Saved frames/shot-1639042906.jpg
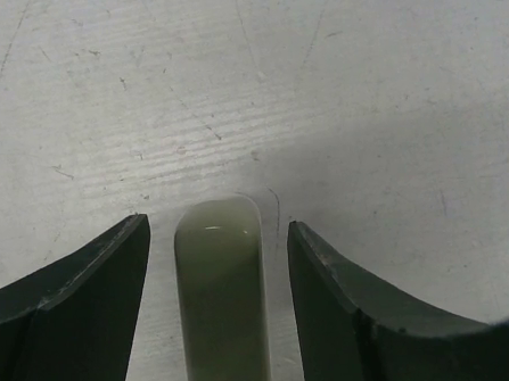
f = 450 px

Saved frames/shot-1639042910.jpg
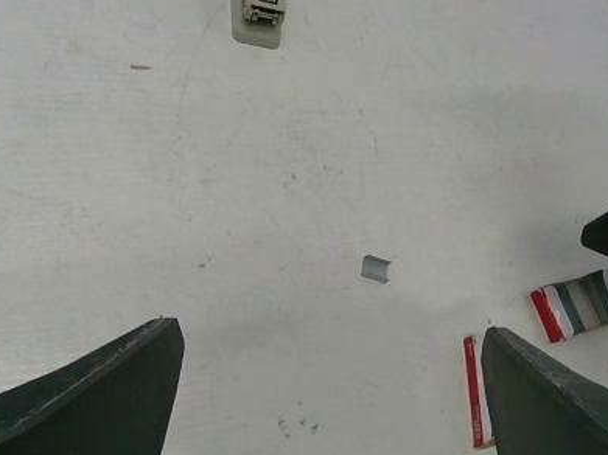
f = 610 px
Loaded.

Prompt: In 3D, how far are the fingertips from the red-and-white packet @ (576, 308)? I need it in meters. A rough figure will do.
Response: 0.32 m

